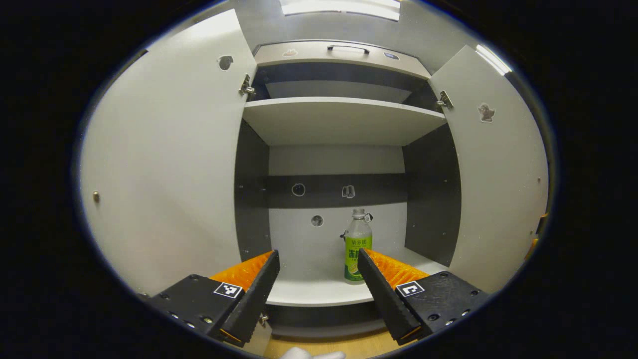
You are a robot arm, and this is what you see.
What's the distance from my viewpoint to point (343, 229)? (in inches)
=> 19.8 inches
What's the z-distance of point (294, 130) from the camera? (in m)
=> 0.388 meters
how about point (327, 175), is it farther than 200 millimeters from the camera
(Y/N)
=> Y
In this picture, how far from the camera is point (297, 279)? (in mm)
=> 341 millimeters
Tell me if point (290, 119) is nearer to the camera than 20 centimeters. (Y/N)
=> N
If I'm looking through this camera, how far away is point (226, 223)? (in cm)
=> 20.0 centimeters
